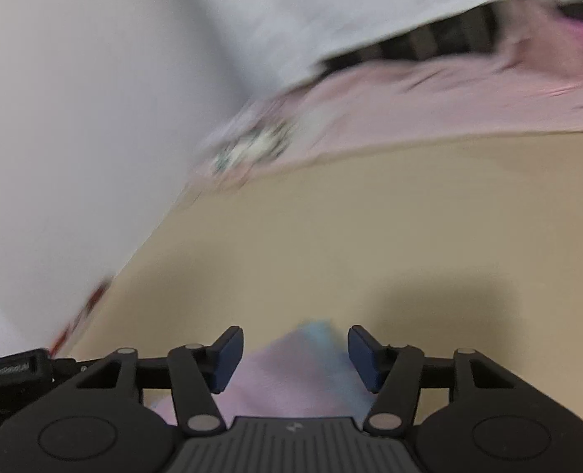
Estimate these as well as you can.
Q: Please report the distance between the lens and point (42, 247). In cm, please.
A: about 40.9 centimeters
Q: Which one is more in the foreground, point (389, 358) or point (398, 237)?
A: point (389, 358)
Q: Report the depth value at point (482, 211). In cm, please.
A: about 26.7 centimeters
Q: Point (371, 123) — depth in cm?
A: about 49.4 centimeters
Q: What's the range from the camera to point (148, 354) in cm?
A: about 31.1 centimeters
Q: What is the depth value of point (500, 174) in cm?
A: about 29.4 centimeters
